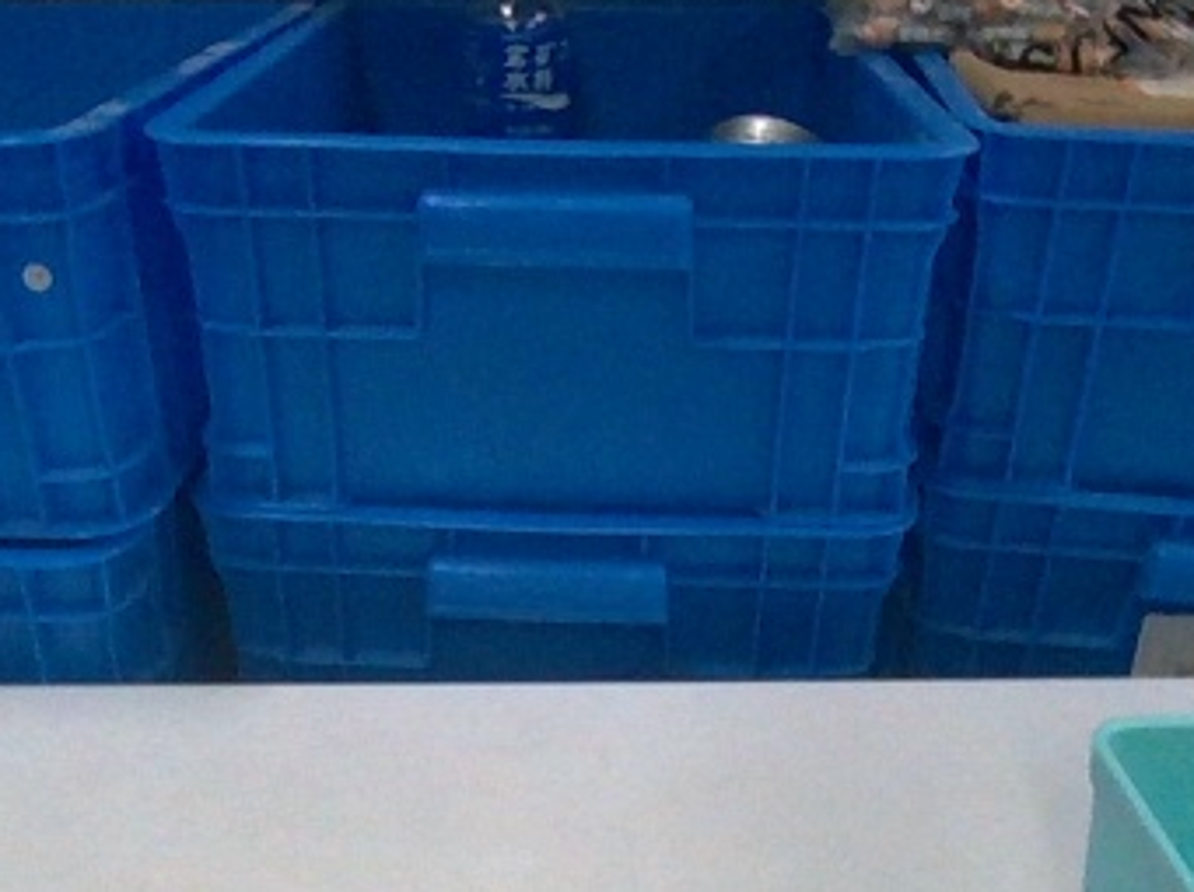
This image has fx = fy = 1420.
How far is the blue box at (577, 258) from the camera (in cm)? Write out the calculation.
Physical size ~ 29.0 cm
Endpoints: (189, 255), (932, 261)
Size in the image = sqrt((932 - 189)**2 + (261 - 255)**2) = 743 px
Depth = focal length * physical size / size in the image = 1420 * 29.0 / 743 = 55.4 cm
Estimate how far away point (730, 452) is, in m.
0.59
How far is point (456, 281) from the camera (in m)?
0.55
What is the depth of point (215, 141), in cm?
52.9
